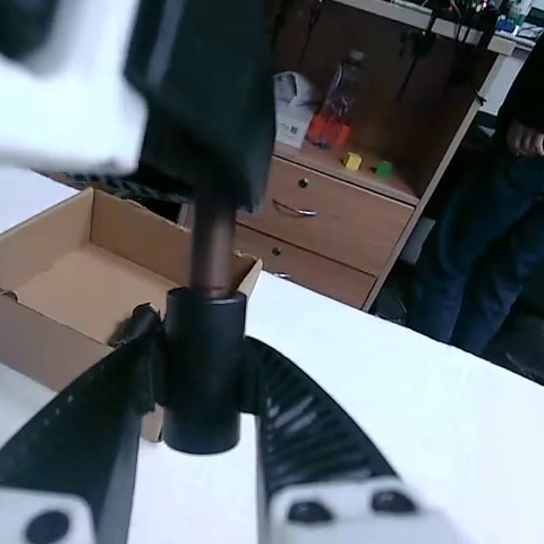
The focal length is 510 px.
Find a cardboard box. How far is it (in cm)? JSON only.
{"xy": [39, 297], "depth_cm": 37.4}
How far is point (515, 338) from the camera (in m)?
1.83
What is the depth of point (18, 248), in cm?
35.8
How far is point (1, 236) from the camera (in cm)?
33.6
